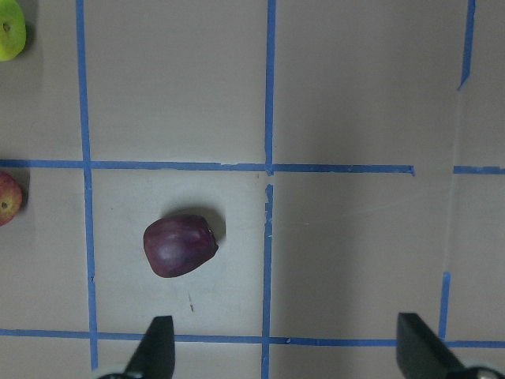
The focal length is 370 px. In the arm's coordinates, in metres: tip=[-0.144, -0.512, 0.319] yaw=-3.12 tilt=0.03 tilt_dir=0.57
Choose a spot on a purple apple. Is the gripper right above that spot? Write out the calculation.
Purple apple: pixel (180, 245)
Going straight down, the gripper lands at: (270, 204)
Error right in the picture ~ -0.110 m
Error up in the picture ~ -0.042 m
Picture right, in the arm's axes = (cos(yaw), sin(yaw)) = (cos(-3.12), sin(-3.12)) = (-1.000, -0.022)
Picture up, in the arm's axes = (-sin(yaw), cos(yaw)) = (0.022, -1.000)
Move = error right * picture right + error up * picture up = -0.110 * (-1.000, -0.022) + (-0.042) * (0.022, -1.000) = (0.109, 0.044) m
New position = tip + move = (-0.144, -0.512) + (0.109, 0.044) = (-0.035, -0.468) m
Length of the move = sqrt(0.109**2 + 0.044**2) = 0.118 m
Lined up (within 0.02 m)? 0.118 >= 0.02, so no
